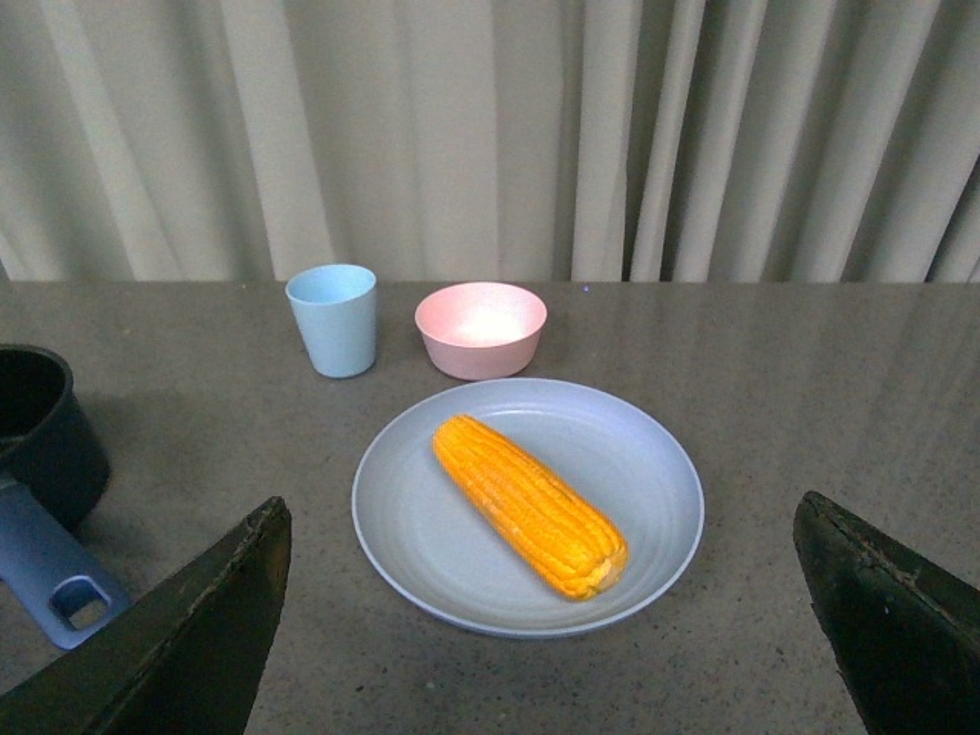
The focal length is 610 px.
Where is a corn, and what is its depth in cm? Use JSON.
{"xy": [562, 536], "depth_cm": 33.5}
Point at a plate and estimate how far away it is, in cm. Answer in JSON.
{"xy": [423, 536], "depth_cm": 38.5}
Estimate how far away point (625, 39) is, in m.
0.545
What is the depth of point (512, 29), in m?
0.557
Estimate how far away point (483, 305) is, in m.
0.594
